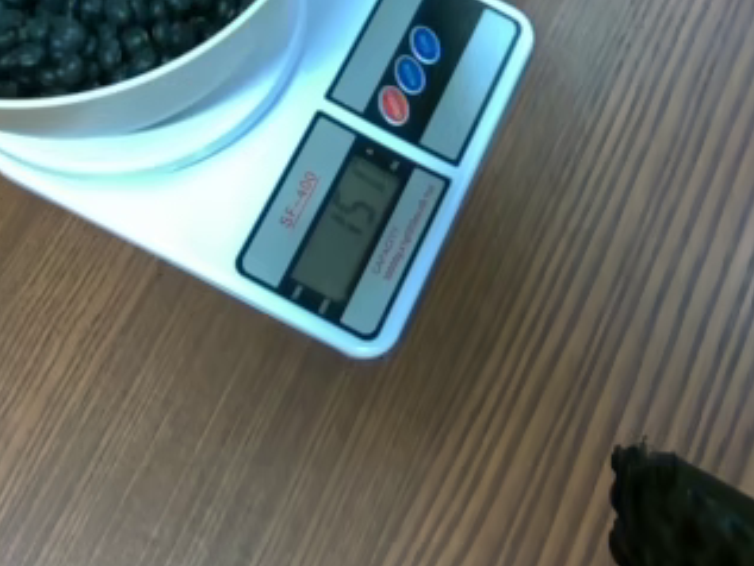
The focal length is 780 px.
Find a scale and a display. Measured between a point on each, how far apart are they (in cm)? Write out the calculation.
Scale: at (293, 189), depth ≈ 27.9 cm
Display: at (329, 265), depth ≈ 27.4 cm
Gap across the image ≈ 3.0 cm
Depth gap = 27.9 - 27.4 = 0.5 cm
Straight-line distance = √(gap across the image² + depth gap²) = √(3.0² + 0.5²) = 3.0 cm
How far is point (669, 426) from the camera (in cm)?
27.5
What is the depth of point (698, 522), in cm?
8.2
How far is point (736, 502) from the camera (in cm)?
7.8
